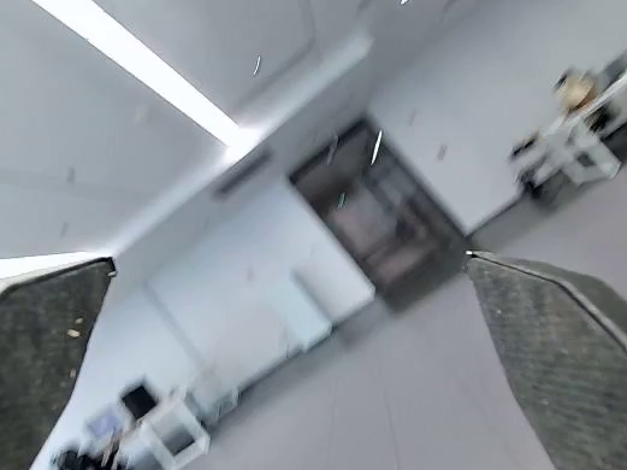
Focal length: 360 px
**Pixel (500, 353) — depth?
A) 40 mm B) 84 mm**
B

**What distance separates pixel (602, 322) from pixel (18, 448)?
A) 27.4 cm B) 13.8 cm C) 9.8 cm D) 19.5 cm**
C

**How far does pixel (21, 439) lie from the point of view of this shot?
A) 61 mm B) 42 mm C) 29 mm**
A

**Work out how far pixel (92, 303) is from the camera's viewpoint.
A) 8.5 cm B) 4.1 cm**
A

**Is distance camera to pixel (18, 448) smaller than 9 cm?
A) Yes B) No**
A

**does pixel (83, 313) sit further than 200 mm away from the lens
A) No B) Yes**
A

